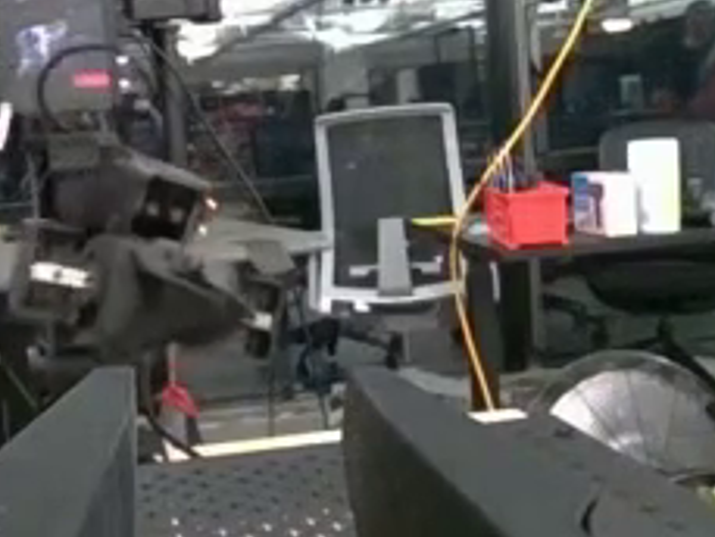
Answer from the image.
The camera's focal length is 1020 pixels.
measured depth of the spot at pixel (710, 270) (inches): 143.5
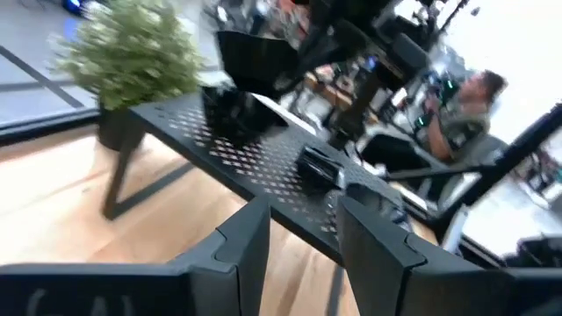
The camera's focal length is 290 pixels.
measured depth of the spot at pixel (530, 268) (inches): 29.9
